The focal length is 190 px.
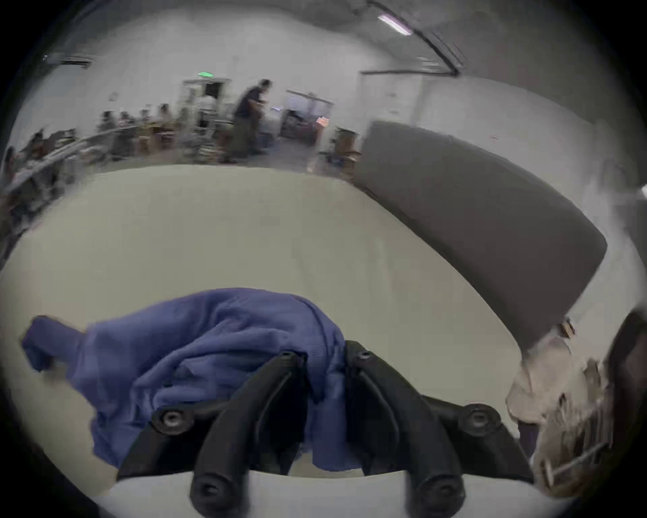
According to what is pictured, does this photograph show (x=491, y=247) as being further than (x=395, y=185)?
No

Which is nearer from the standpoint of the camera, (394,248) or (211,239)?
(211,239)

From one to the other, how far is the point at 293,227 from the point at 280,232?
0.182 ft

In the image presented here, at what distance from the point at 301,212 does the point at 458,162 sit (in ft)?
2.189

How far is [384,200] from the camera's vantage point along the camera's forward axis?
3.145ft

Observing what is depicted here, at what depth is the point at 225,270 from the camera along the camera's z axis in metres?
0.349

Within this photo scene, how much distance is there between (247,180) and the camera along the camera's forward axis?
0.801 m

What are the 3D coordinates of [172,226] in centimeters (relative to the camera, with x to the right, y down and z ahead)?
(-39.8, -8.7, 39.8)

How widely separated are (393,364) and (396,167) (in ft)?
2.987

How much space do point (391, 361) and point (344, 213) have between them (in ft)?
1.961

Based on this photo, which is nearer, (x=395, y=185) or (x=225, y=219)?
(x=225, y=219)

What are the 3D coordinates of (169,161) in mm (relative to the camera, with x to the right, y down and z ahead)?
(-2581, -1655, 2242)

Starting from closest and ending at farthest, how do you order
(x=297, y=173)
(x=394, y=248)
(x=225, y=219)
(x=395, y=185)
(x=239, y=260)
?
(x=239, y=260), (x=225, y=219), (x=394, y=248), (x=395, y=185), (x=297, y=173)

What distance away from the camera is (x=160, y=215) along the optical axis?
1.378 feet

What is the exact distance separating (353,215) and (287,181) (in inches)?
16.16

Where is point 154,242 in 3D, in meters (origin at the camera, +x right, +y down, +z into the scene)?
(-0.398, -0.041, 0.335)

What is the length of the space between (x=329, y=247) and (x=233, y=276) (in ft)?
0.884

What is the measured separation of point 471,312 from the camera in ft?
1.532

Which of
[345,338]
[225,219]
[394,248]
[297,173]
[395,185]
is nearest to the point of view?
[345,338]

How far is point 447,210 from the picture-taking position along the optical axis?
671 mm

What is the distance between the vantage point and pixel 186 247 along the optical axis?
0.360m

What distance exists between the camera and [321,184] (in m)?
1.034

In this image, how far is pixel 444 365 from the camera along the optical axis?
0.300 meters
